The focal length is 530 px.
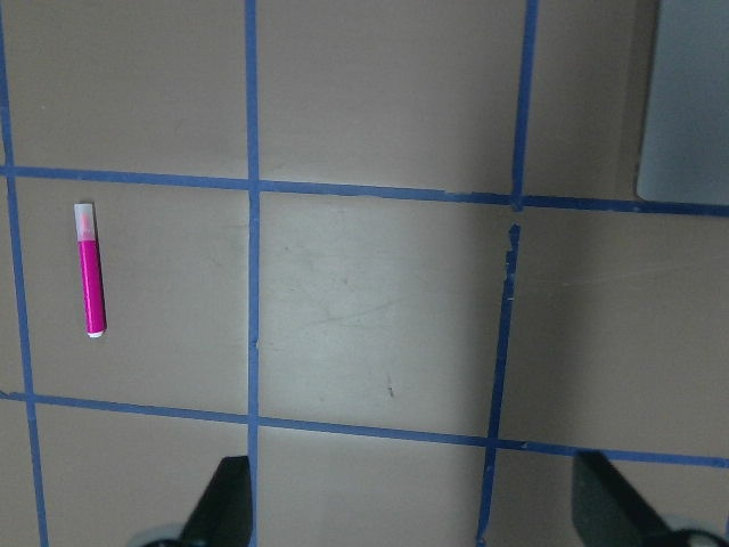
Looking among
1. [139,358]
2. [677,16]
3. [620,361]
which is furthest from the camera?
[139,358]

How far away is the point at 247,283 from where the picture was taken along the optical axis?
1.613ft

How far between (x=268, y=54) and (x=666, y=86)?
32.7 centimetres

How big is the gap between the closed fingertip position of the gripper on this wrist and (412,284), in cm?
32.4

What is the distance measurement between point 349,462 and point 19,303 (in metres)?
0.360

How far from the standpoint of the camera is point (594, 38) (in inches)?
16.51

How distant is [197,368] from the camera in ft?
1.694

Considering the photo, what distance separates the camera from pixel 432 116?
44.3 centimetres

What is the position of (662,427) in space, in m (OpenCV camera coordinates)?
(0.277, 0.147, 0.496)

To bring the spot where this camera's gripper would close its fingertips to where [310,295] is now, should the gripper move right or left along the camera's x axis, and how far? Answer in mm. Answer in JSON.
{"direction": "left", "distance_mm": 67}

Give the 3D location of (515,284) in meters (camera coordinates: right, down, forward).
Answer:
(0.131, 0.011, 0.472)

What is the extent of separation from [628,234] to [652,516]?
0.388m

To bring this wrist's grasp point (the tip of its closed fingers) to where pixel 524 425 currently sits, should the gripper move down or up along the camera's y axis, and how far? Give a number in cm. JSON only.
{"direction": "down", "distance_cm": 8.8}

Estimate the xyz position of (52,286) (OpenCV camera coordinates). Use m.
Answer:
(-0.305, 0.014, 0.507)

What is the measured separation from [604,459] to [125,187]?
0.460 meters

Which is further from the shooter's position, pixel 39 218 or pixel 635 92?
pixel 39 218

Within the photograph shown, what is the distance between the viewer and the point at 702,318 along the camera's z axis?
468 millimetres

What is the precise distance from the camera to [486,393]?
1.639 feet

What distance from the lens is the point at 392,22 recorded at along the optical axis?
428mm

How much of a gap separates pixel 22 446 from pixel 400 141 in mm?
502

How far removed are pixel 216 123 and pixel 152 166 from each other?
0.238 ft

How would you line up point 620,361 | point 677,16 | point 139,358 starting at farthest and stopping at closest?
point 139,358 → point 620,361 → point 677,16

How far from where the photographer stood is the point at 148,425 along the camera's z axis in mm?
535

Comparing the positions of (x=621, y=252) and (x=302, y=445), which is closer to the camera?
(x=621, y=252)

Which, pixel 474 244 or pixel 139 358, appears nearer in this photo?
pixel 474 244

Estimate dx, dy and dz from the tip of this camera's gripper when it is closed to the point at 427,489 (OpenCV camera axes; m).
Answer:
(0.047, 0.160, 0.370)

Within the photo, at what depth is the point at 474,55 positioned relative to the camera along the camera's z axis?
16.90 inches
